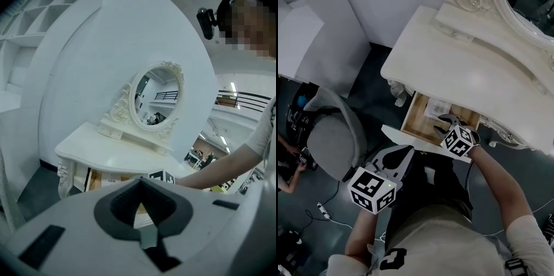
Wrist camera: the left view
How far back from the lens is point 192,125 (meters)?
About 0.967 meters.
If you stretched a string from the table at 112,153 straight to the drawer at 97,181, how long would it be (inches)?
Best guess: 6.7 inches.
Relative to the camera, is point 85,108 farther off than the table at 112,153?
yes
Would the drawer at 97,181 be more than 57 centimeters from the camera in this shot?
no
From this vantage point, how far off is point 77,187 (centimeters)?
That's 33.9 centimeters.
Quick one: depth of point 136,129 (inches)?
Depth: 29.1 inches.
